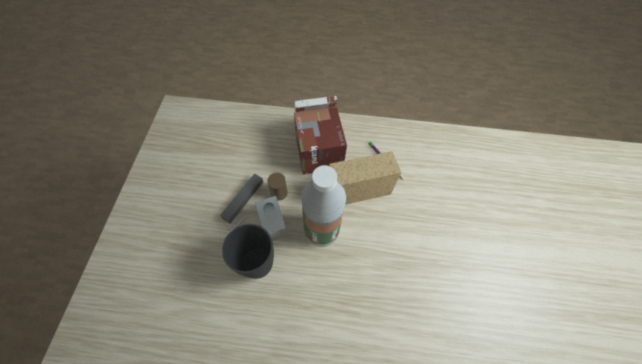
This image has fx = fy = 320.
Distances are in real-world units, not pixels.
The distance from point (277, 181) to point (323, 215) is 6 inches.
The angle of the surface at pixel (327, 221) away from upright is 1 degree.
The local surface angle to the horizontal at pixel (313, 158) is 90 degrees.
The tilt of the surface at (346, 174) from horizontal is 0 degrees.
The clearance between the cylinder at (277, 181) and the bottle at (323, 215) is 2 inches.
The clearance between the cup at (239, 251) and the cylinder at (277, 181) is 3 inches.
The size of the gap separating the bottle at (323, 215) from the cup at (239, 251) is 2 inches.
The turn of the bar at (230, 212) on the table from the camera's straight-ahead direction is 30 degrees.
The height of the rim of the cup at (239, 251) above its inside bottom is 3 inches.
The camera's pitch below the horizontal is 62 degrees.
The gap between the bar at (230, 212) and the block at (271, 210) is 1 inch.
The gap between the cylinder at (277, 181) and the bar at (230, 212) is 1 inch.
